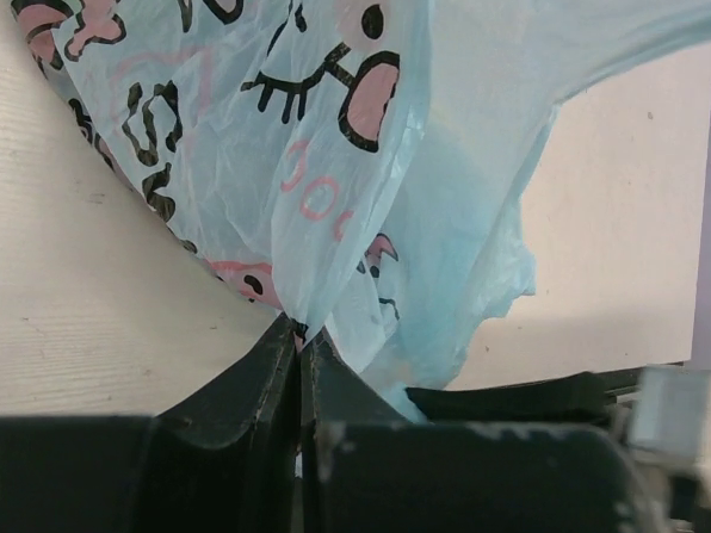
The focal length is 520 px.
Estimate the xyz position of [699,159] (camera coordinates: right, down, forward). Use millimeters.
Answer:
(489, -153, 765)

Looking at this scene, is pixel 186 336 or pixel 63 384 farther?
pixel 186 336

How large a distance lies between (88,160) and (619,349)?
0.63 meters

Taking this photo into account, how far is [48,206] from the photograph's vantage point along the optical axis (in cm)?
26.4

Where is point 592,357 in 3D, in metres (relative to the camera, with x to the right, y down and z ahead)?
(0.273, 0.105, 0.615)

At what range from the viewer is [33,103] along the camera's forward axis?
0.26 meters

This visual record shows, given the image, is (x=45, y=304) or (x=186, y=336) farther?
(x=186, y=336)

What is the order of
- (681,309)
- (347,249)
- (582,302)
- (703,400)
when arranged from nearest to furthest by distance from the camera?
(347,249) → (703,400) → (582,302) → (681,309)

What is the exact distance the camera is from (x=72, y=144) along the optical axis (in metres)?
0.27

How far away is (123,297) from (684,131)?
75.7 centimetres

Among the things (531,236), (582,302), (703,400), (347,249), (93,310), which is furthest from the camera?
(582,302)

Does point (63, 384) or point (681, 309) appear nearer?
point (63, 384)

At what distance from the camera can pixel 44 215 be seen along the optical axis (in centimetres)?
26.3

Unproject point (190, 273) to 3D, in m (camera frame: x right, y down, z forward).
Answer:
(-0.103, 0.004, 0.315)

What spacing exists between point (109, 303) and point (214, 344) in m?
0.07

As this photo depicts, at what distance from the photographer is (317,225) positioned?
0.12 meters

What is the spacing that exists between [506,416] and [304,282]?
7.45 inches

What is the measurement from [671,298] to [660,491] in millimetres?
638

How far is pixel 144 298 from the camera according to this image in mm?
298

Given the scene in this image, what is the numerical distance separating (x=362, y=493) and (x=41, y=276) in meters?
0.29

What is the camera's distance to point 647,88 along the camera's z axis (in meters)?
0.66

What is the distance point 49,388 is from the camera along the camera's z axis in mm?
270

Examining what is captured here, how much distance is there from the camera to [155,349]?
11.98 inches
